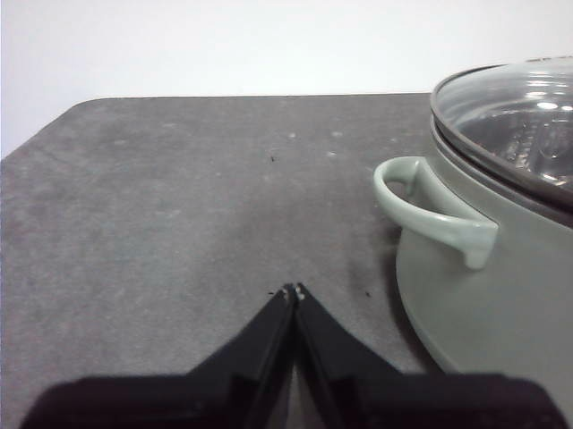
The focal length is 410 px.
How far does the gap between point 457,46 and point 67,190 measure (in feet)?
2.136

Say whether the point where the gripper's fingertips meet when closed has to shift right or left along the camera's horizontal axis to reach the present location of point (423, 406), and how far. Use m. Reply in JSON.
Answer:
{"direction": "right", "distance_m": 0.017}

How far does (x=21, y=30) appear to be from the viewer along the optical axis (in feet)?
2.235

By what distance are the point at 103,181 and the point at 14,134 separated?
17.58 inches

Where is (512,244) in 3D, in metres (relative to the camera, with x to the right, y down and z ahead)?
(0.090, 0.012, 0.169)

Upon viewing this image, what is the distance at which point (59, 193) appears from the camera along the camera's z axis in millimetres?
446

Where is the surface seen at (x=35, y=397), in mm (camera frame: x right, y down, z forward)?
(-152, 108, 240)

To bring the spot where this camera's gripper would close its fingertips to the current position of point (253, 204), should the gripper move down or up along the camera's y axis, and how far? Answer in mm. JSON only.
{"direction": "up", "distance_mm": 38}

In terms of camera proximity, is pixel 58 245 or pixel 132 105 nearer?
pixel 58 245

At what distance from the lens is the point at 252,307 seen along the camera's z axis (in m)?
0.300

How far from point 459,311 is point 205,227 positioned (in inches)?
9.91

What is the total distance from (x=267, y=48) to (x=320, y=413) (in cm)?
70.9

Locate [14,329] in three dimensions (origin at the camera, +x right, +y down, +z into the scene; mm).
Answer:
(-194, 80, 284)

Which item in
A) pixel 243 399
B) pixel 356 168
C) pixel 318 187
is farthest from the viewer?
pixel 356 168

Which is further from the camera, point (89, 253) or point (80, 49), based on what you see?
point (80, 49)

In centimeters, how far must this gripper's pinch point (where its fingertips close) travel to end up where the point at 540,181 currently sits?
10.4

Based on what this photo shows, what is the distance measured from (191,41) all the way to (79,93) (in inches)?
9.01

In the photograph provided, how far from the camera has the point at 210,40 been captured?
2.293 feet

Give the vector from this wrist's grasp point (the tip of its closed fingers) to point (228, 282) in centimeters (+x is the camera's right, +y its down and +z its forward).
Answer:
(-5.1, 2.7, 19.0)

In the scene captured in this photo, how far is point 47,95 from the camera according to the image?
0.738 metres

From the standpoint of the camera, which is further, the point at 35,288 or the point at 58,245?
the point at 58,245

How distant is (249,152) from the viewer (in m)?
0.537

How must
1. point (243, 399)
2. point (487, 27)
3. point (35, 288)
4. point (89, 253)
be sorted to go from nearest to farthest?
point (243, 399) → point (35, 288) → point (89, 253) → point (487, 27)

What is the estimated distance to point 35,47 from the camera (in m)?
0.696

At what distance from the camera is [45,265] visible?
0.341 m

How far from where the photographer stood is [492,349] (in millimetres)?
192

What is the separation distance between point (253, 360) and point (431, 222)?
0.390 feet
